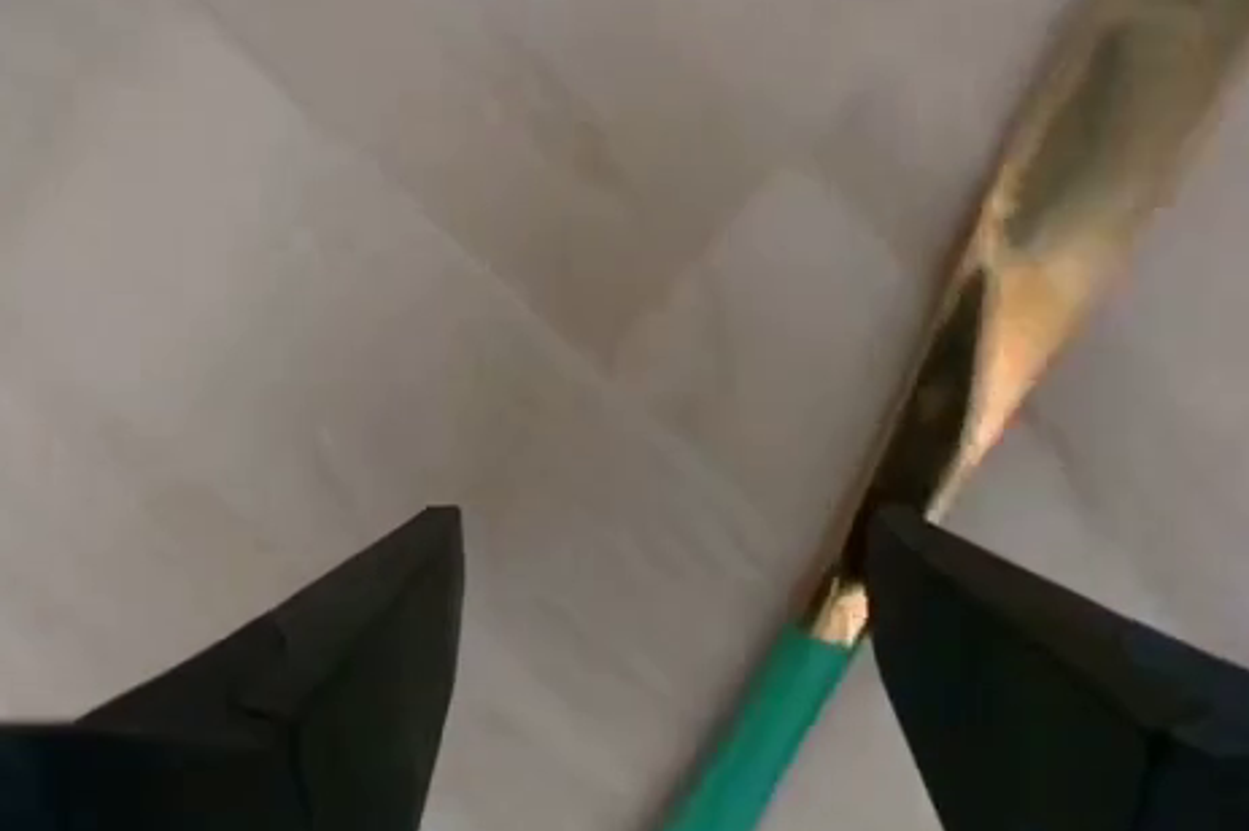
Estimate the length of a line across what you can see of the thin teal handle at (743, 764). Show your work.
Physical size ≈ 1.0 cm
Edges: (716, 748), (776, 785)
Size in the image = sqrt((776 - 716)^2 + (785 - 748)^2) = 70 px
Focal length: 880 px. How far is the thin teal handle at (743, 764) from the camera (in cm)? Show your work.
Distance from the camera = focal length * physical size / size in the image = 880 * 1.0 / 70 = 12.6 cm
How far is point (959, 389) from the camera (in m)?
0.110
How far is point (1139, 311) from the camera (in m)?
0.107
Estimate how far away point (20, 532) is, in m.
0.116
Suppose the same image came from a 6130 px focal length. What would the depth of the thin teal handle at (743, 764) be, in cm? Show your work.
Distance from the camera = focal length * physical size / size in the image = 6130 * 1.0 / 70 = 87.6 cm
